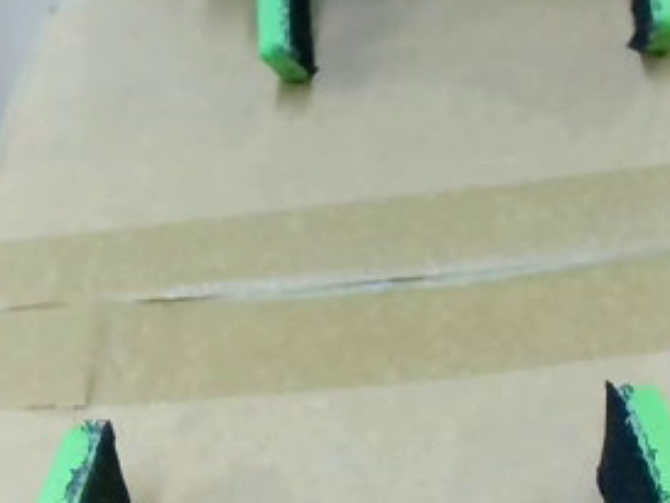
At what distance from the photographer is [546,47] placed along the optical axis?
0.215 m

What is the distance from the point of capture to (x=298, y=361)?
0.176m

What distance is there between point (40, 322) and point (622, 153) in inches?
5.33

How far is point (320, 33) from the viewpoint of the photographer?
234mm

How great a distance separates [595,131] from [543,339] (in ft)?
0.182

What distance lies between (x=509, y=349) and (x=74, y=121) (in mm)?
133

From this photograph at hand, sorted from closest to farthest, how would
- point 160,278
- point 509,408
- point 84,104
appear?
point 509,408, point 160,278, point 84,104

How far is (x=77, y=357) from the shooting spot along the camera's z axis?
0.610 feet

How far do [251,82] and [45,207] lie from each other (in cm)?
6.2

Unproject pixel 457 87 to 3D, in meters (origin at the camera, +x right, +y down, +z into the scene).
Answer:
(0.030, -0.040, 0.212)

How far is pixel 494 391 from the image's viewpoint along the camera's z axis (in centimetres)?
16.4

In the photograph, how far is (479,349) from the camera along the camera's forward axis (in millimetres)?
169

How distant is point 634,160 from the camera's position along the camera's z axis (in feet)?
0.621

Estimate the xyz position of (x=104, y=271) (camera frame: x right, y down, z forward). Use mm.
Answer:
(-52, 5, 199)

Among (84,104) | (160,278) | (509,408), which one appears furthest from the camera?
(84,104)

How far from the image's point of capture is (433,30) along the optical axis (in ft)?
0.743

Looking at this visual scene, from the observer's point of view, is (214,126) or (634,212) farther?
(214,126)

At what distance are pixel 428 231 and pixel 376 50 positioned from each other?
61 millimetres

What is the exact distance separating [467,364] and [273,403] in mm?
38

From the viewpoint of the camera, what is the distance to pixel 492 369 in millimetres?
166

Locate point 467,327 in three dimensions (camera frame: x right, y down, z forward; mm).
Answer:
(26, 15, 173)

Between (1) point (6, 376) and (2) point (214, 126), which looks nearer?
(1) point (6, 376)

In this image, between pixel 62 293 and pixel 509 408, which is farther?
pixel 62 293
